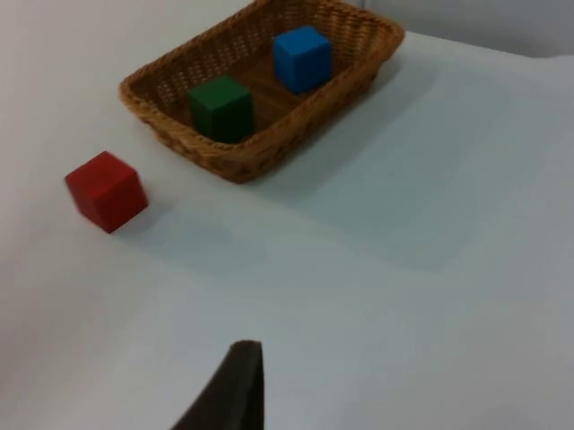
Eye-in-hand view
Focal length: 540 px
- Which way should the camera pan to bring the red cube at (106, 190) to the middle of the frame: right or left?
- Left.
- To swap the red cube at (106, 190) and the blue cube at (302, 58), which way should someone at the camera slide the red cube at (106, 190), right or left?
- Right.
